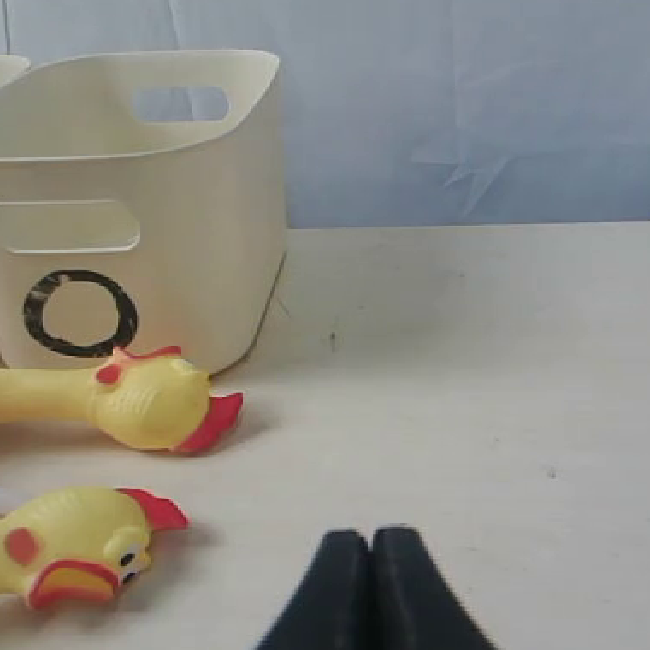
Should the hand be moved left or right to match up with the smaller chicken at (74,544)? Pretty sure it's left.
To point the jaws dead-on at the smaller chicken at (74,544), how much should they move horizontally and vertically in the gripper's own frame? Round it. The gripper should go 12cm left and 11cm down.
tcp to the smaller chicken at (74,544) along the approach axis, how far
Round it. That'd be 19cm.
